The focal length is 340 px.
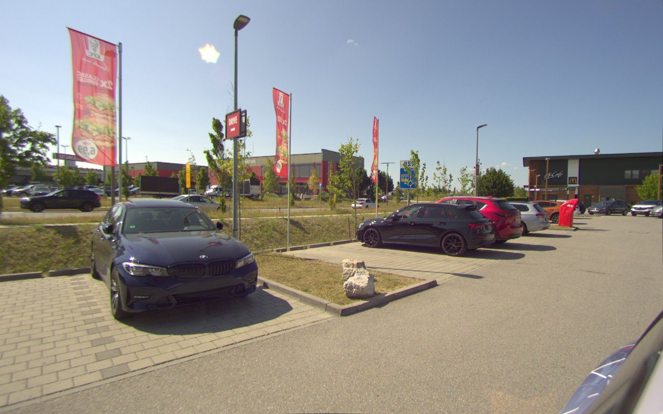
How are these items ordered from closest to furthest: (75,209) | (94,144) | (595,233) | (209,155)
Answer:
(94,144) < (595,233) < (209,155) < (75,209)

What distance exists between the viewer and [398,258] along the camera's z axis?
888cm

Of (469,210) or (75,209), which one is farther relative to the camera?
(75,209)

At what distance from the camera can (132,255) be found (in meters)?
4.16

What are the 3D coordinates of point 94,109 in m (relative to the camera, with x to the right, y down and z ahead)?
(-7.42, -2.86, 10.93)

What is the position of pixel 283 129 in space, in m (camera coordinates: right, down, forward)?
(-2.11, -3.42, 16.66)

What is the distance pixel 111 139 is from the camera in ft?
37.4

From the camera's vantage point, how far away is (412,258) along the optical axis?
28.9 feet

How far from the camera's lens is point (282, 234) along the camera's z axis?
60.9ft

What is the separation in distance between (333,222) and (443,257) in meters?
13.8

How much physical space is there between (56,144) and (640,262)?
1574 centimetres

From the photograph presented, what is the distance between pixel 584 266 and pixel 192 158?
4151 centimetres

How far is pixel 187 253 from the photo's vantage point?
4.34 m

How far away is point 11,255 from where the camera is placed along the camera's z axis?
36.6ft

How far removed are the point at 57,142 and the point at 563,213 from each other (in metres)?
22.2

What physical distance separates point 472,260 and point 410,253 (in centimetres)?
164

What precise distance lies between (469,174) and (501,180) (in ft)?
84.4

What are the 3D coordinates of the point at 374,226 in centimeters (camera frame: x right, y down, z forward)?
(156, 74, 1136)

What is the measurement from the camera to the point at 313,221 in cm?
2145

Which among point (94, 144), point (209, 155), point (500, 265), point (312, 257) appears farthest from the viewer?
point (209, 155)

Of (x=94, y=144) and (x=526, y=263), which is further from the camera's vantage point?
(x=94, y=144)

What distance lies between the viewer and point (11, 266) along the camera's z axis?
10.9 m

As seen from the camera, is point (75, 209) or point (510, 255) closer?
point (510, 255)
